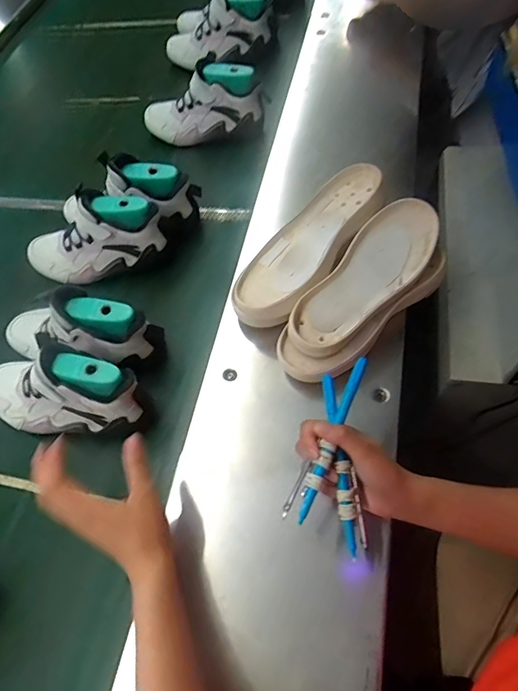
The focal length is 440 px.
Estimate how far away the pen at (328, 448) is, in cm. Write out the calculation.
Opposite edges: (366, 357), (298, 521)
Actual size parallel to the image plane ≈ 16.7 cm
Size in the image = √((366 − 298)² + (521 − 357)²) = 178 px
Distance from the camera = focal length × actual size / size in the image = 440 × 16.7 / 178 = 41.3 cm
